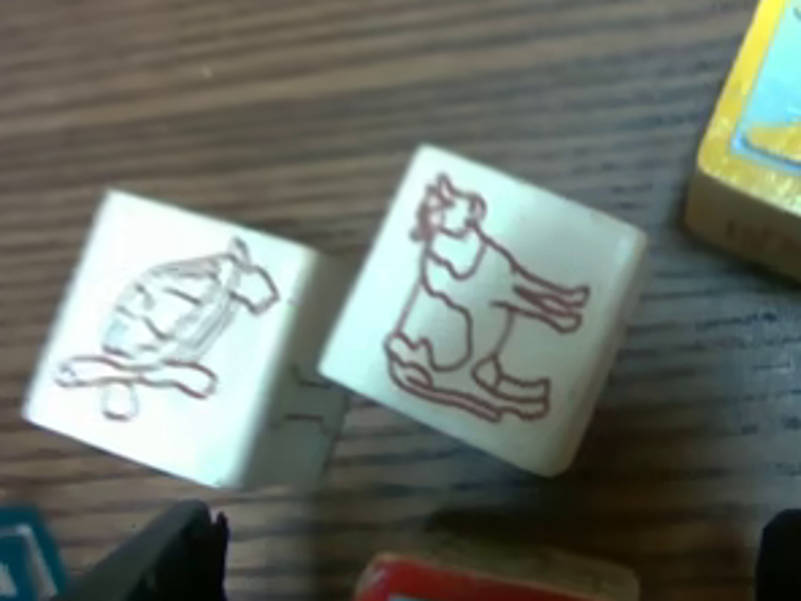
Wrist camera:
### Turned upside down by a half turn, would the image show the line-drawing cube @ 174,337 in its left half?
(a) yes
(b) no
(b) no

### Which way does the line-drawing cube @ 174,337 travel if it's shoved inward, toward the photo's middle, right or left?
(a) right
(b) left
(a) right

